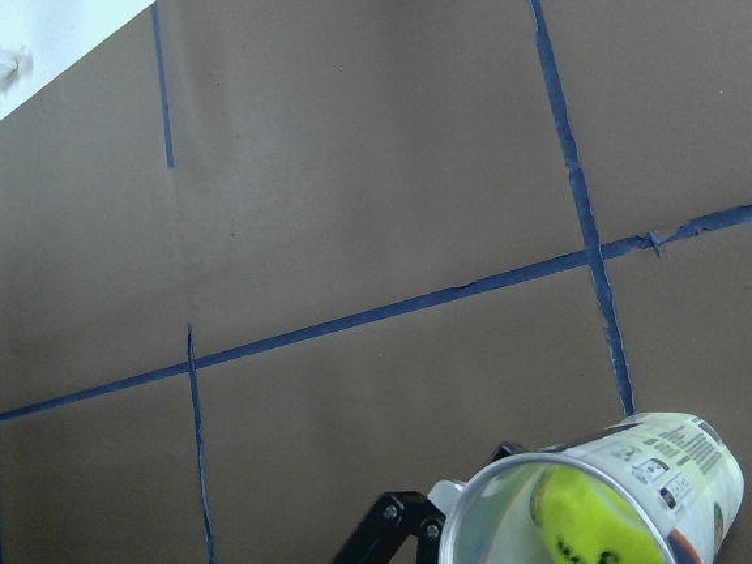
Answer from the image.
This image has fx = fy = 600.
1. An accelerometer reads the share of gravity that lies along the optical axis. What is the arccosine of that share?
around 36 degrees
